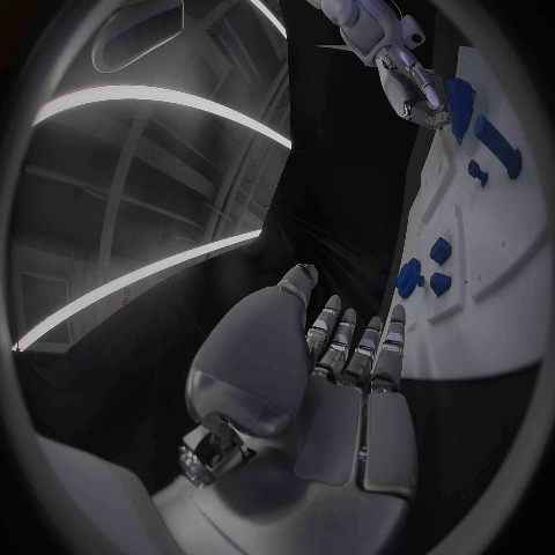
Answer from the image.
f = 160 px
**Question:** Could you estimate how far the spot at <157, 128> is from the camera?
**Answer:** 1443 millimetres

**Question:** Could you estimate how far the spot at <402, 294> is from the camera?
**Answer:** 194 millimetres

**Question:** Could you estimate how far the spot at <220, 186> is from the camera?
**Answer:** 2823 millimetres

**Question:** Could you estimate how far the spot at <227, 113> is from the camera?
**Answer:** 1423 millimetres

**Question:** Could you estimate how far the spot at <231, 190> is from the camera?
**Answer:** 2980 millimetres

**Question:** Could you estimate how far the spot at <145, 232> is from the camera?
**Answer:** 1934 millimetres

